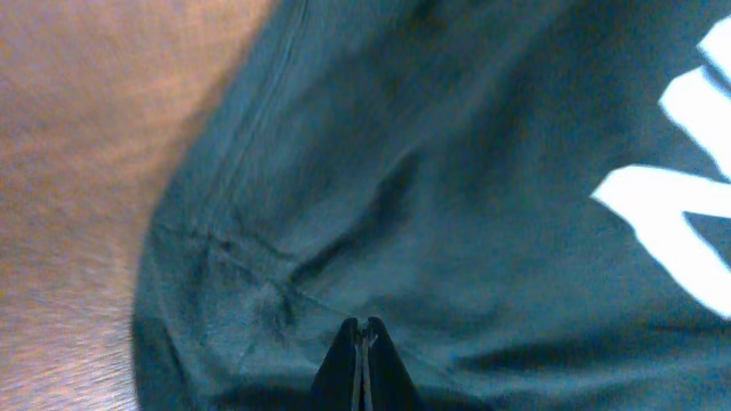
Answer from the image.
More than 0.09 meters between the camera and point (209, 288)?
yes
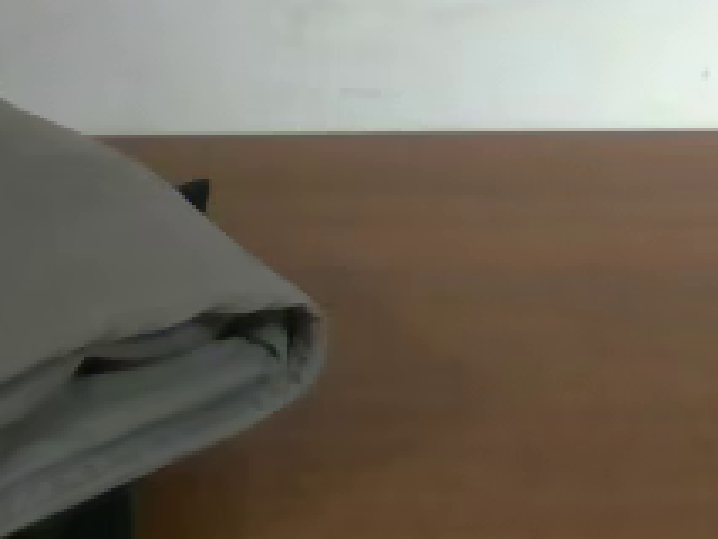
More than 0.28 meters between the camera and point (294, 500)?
yes
